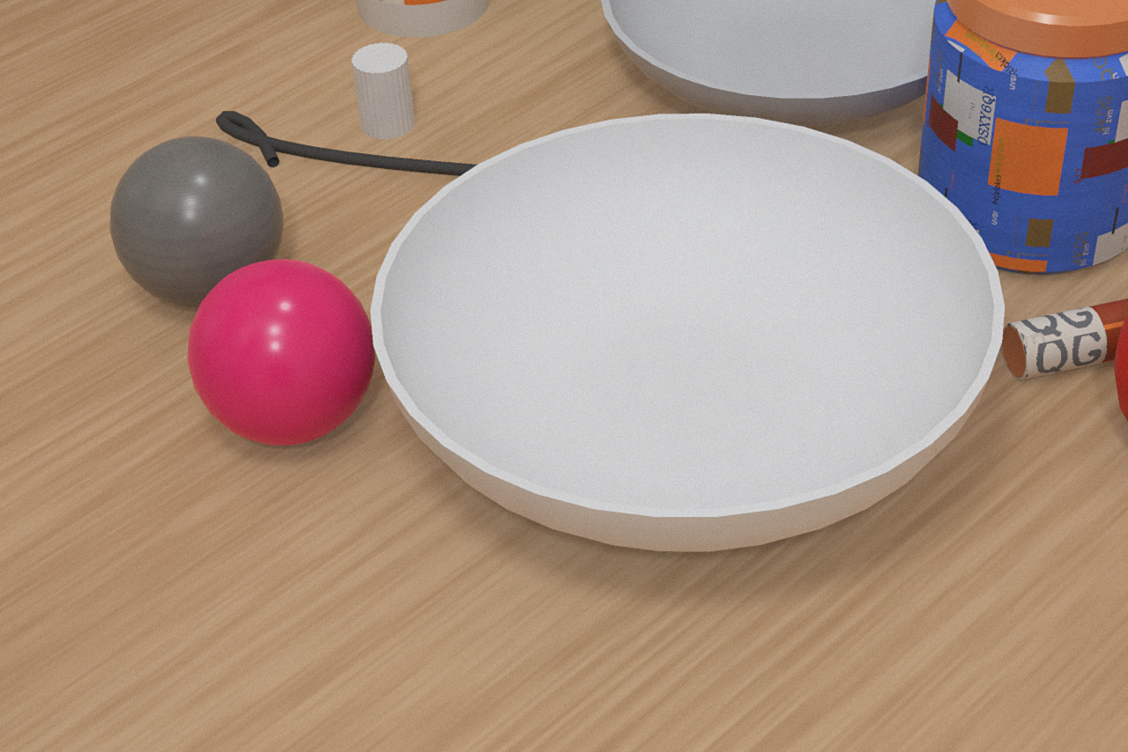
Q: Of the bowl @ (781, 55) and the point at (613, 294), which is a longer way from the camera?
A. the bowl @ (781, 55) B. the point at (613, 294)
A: A. the bowl @ (781, 55)
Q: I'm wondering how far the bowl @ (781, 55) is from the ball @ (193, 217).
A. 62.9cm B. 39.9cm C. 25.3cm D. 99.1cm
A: C. 25.3cm
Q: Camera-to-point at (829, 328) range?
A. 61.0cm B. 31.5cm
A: A. 61.0cm
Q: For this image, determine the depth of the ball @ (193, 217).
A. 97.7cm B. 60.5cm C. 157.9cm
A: B. 60.5cm
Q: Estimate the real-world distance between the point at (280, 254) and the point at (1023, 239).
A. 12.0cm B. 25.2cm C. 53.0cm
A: B. 25.2cm
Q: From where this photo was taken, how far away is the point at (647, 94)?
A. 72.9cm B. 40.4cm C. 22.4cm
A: A. 72.9cm
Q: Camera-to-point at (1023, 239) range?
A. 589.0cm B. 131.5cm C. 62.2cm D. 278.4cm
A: C. 62.2cm
